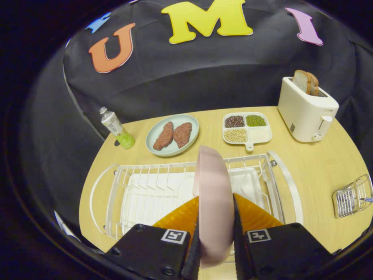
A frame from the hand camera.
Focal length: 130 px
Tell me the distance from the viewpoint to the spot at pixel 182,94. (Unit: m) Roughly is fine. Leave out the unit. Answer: 0.58
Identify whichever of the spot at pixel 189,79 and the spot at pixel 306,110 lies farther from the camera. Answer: spot at pixel 189,79
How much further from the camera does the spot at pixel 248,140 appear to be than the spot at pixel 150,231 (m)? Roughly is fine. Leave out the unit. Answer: 0.31
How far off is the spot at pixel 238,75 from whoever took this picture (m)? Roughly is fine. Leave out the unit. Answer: 0.46
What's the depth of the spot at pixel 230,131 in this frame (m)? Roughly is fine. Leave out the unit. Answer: 0.42
